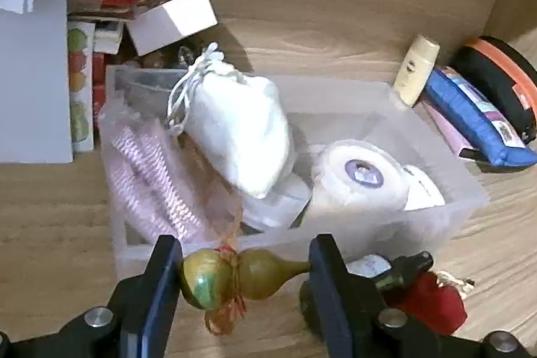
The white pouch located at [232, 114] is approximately 0.080 m in width.
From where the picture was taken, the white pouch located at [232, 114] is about 0.212 m away.
